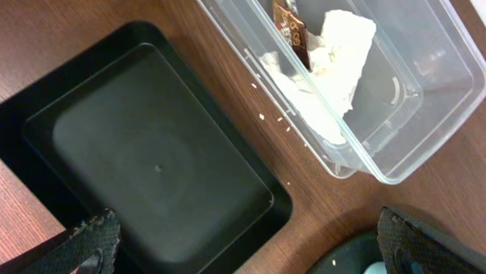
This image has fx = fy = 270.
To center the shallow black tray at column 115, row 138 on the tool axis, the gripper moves 15cm left and 7cm down.
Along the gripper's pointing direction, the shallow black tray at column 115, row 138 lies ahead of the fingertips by 19cm.
